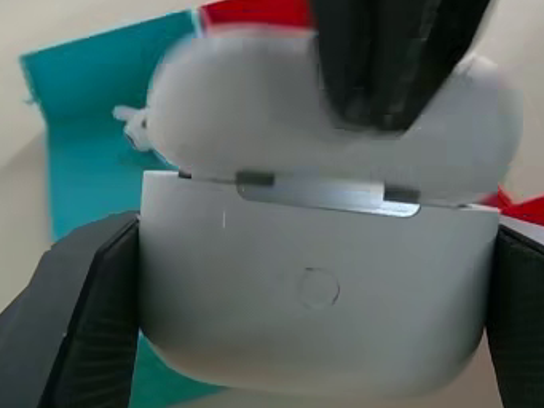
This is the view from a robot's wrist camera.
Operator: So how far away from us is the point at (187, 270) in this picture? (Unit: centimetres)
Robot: 8.7 cm.
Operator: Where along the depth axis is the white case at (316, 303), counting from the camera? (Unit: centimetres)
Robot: 8.4 cm.
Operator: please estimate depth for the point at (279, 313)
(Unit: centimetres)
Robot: 8.4 cm.
